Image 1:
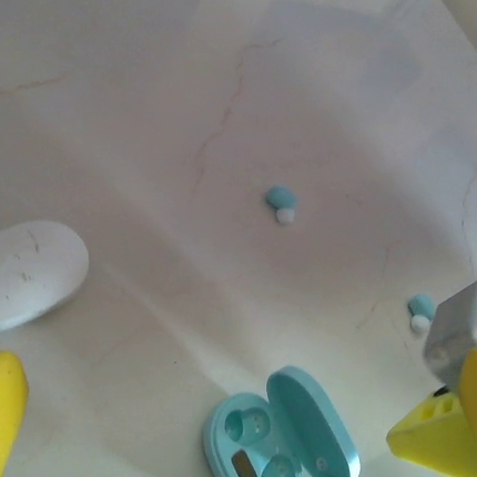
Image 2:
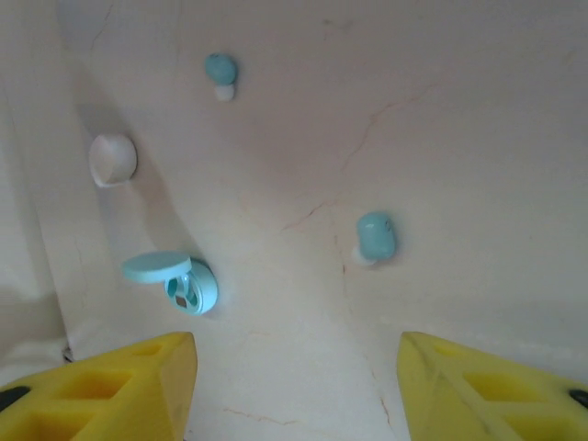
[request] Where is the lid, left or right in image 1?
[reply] right
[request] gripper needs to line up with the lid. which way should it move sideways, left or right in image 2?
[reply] left
